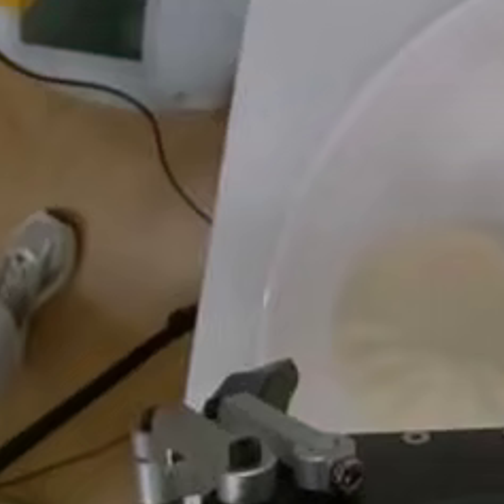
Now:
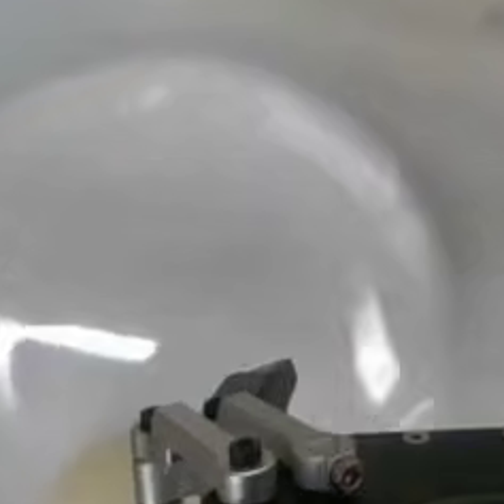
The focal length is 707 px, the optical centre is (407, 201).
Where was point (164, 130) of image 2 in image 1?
out of view
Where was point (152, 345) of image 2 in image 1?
out of view
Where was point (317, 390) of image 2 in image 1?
out of view
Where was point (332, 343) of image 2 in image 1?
out of view
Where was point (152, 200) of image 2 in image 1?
out of view
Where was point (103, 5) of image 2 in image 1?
out of view
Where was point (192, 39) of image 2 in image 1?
out of view
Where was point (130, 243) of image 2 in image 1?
out of view
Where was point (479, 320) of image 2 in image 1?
out of view
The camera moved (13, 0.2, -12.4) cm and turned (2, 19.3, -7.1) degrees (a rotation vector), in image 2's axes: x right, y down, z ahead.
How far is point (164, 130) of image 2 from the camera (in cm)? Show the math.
Match in image 1: out of view, so can't triangulate
Estimated depth ≈ 40.5 cm
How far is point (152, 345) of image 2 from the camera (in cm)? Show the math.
Match in image 1: out of view, so can't triangulate
Estimated depth ≈ 40.6 cm
